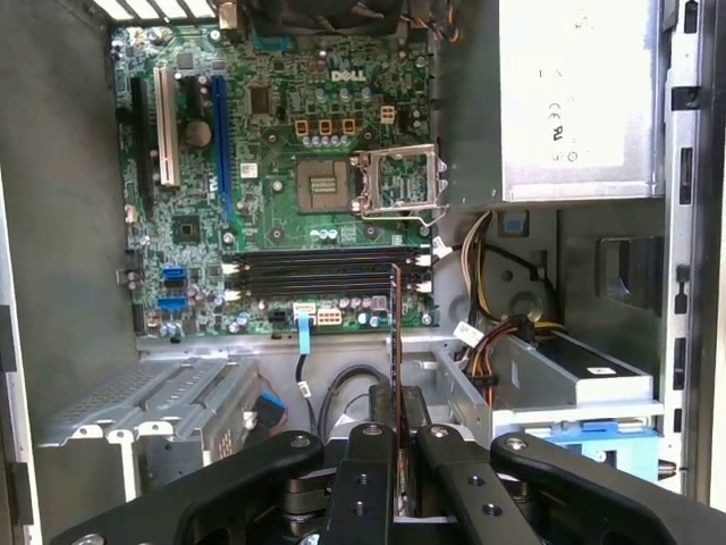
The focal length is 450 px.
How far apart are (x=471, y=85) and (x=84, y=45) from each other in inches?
10.69

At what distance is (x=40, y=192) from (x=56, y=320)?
0.078 metres

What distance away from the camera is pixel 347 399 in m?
0.387

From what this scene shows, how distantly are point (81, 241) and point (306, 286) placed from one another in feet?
0.526

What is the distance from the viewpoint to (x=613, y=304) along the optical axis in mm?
282

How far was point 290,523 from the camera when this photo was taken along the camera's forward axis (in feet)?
0.353

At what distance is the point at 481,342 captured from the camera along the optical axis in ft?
1.097

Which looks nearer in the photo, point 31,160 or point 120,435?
point 120,435

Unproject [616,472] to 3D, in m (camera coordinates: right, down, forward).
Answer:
(0.054, 0.042, 0.095)

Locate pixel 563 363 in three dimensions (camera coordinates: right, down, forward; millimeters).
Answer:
(117, 50, 262)

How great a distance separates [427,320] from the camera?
0.369 meters

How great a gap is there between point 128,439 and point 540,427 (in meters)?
0.210

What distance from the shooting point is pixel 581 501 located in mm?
94

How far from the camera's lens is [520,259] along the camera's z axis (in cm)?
37.3

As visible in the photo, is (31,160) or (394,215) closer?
(31,160)

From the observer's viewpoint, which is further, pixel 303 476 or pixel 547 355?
pixel 547 355

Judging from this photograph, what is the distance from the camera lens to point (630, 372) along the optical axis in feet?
0.772
